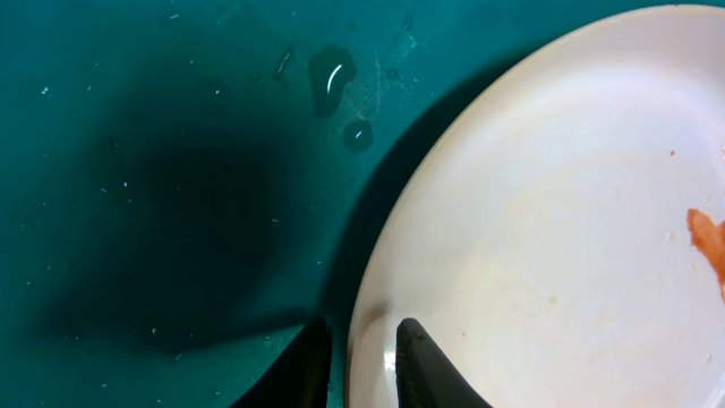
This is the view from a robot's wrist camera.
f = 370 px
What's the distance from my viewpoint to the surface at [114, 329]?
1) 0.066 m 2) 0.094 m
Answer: 2
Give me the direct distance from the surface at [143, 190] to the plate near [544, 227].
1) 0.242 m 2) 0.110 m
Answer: 2
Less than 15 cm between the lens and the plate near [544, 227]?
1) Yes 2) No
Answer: 1
